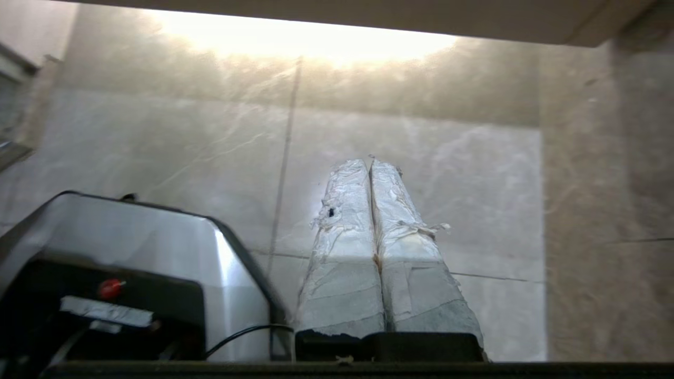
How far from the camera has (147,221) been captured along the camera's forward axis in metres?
0.46

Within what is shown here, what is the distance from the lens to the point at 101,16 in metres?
0.79

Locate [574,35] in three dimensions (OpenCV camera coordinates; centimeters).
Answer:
(37.5, -24.9, 53.4)

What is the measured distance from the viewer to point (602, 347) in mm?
525

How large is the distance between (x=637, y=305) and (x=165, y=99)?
0.93 metres

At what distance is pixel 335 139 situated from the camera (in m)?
0.72

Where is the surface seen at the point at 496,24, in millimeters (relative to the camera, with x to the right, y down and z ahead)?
(245, -261, 525)

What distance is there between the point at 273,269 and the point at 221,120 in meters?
0.34

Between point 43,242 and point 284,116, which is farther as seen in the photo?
point 284,116

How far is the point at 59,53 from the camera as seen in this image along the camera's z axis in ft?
2.50

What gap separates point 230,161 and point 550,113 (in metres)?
0.68

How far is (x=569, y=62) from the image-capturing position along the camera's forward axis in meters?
0.66

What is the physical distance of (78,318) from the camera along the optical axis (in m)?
0.45

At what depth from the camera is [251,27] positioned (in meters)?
0.77

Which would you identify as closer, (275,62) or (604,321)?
(604,321)

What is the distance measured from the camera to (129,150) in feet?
2.38

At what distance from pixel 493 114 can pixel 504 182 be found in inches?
6.11

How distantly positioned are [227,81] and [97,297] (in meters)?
0.50

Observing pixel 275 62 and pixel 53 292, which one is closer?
pixel 53 292

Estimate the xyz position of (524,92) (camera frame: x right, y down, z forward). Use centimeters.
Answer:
(41.5, -22.1, 75.6)

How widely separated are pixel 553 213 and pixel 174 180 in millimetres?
775
